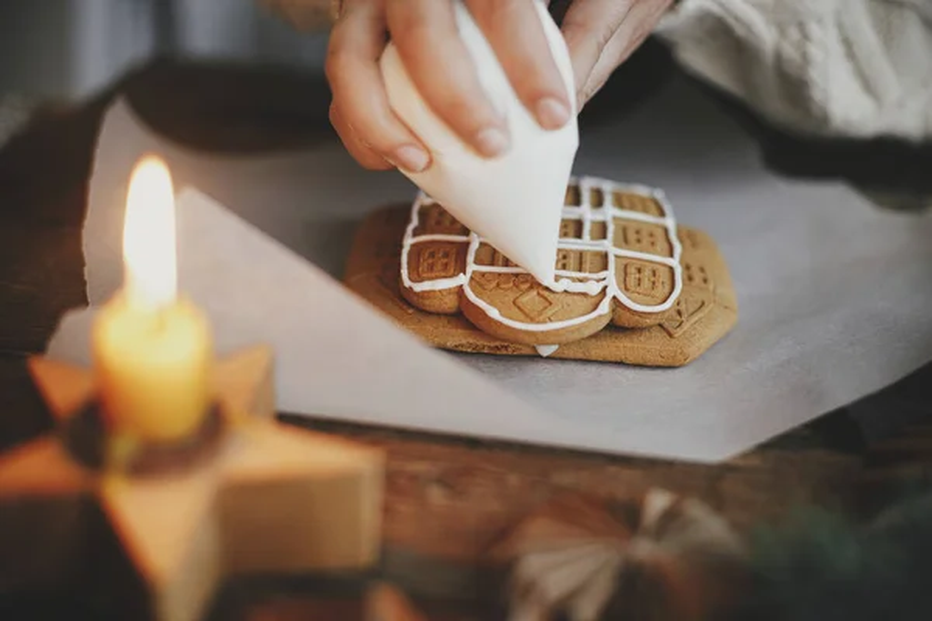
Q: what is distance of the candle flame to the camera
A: 31.4 cm
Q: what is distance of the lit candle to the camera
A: 30.5 cm
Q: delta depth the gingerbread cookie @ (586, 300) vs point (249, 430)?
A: 11.8 cm
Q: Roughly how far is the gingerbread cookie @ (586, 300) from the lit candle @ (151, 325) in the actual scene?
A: 17.0 cm
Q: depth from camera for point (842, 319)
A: 47.5 cm
